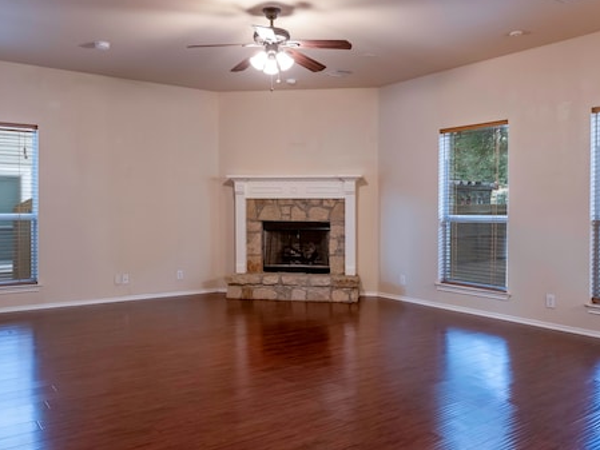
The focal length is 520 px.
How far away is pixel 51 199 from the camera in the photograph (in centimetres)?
611

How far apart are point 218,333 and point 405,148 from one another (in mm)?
3346

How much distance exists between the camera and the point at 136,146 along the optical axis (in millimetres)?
6688

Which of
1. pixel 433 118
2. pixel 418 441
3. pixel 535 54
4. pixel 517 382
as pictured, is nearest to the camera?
pixel 418 441

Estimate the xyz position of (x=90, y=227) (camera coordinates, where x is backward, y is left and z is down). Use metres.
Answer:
(-6.37, 2.55, 0.03)

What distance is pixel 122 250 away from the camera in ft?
21.7

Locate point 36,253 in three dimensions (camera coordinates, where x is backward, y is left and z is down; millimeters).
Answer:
(-6056, 3040, 323)

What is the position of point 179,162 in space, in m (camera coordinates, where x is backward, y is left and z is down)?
(-7.01, 1.62, -0.85)

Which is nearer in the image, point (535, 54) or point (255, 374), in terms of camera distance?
point (255, 374)

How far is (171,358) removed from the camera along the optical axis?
411cm

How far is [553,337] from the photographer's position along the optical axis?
4756 millimetres

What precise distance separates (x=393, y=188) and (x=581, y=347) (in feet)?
10.0

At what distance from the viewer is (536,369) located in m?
3.81

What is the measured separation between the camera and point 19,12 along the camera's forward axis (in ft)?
13.9

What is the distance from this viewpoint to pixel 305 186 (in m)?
7.00

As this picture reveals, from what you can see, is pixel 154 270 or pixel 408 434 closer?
pixel 408 434

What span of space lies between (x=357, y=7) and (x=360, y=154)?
3020 millimetres

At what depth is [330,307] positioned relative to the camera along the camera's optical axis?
6252mm

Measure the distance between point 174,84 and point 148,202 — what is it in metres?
1.58

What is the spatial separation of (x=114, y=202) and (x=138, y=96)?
138cm

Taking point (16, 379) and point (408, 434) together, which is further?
point (16, 379)

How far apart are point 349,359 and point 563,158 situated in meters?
2.92

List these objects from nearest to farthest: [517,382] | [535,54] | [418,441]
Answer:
[418,441]
[517,382]
[535,54]
